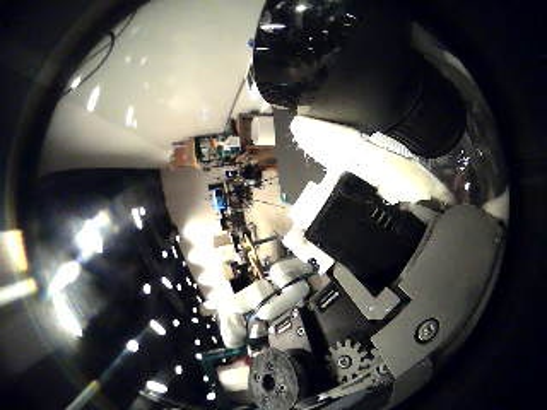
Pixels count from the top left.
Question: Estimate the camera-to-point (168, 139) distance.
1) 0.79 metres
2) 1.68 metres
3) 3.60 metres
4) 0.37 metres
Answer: 2

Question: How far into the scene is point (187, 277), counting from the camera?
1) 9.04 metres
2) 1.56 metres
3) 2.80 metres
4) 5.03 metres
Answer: 4

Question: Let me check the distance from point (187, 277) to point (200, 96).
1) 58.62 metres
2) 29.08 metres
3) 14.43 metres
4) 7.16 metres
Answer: 4

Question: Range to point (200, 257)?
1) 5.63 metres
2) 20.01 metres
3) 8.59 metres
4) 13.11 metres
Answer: 1

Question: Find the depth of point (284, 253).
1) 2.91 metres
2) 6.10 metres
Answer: 1

